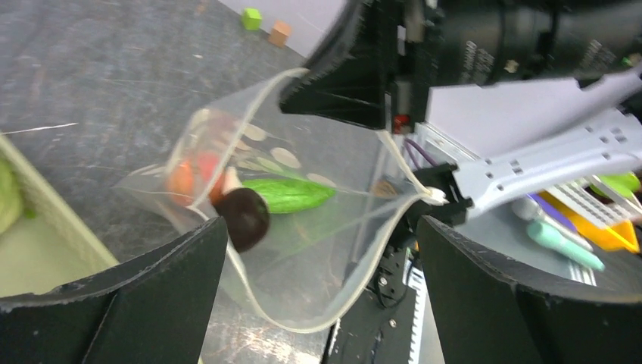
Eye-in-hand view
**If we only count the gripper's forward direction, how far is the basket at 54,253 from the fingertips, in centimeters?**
6.1cm more.

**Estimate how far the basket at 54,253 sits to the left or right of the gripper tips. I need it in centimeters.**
Close to 24.9cm left.

